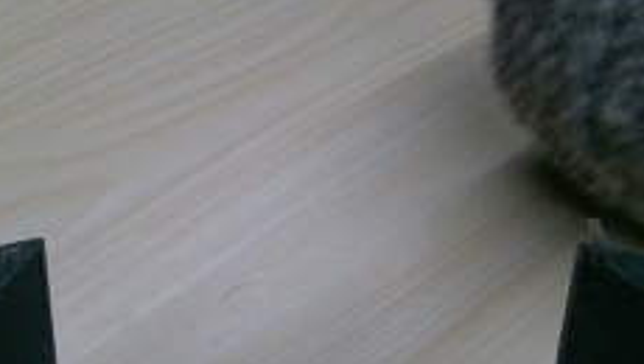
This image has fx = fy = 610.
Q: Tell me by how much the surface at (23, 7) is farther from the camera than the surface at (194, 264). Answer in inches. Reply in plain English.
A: The additional distance from the camera to the surface at (23, 7), beyond the surface at (194, 264), is 3.0 inches.
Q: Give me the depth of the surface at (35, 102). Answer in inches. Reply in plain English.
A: Along the camera's viewing axis, the surface at (35, 102) is 8.5 inches out.
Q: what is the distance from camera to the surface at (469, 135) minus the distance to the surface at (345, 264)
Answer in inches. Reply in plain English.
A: Behind the surface at (345, 264), at a greater camera distance, sits the surface at (469, 135), by 1.7 inches.
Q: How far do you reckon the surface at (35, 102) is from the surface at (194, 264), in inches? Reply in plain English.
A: Straight-line distance, the surface at (35, 102) to the surface at (194, 264): 3.8 inches.
